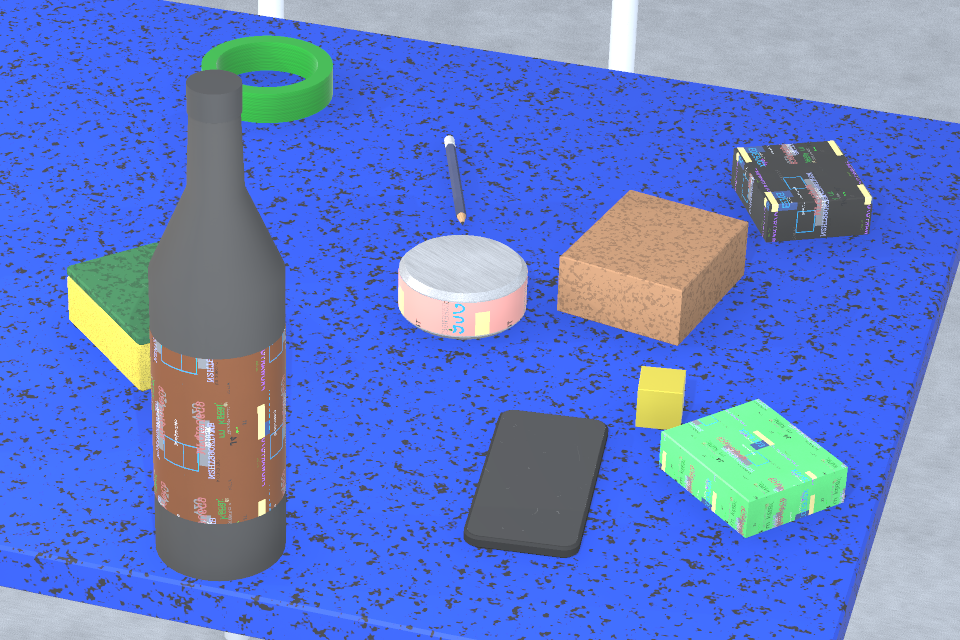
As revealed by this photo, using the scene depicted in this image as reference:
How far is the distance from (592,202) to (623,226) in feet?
0.39

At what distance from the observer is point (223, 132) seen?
5.329 ft

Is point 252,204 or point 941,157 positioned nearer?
point 252,204

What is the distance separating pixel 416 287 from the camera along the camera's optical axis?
1.98 meters

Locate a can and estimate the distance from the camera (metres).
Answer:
(462,287), 1.972 metres

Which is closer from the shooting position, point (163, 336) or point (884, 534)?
point (163, 336)

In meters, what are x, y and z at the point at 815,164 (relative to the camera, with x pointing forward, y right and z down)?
(2.144, 0.237, -0.110)

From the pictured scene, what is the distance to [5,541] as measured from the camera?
1773mm

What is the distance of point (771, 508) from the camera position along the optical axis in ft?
5.90

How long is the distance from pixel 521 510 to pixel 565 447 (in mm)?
75

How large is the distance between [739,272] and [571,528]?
33.2cm

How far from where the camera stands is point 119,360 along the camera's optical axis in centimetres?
193.0

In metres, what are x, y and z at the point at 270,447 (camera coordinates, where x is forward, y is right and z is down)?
(1.717, -0.118, 0.072)

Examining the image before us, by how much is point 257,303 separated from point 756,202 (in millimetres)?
561

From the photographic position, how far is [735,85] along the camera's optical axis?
438.6 cm

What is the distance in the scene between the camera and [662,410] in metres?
1.89

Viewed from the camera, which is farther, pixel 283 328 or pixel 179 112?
pixel 179 112

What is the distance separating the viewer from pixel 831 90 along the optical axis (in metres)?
4.38

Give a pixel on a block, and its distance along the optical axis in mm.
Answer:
(660, 398), 1887 mm
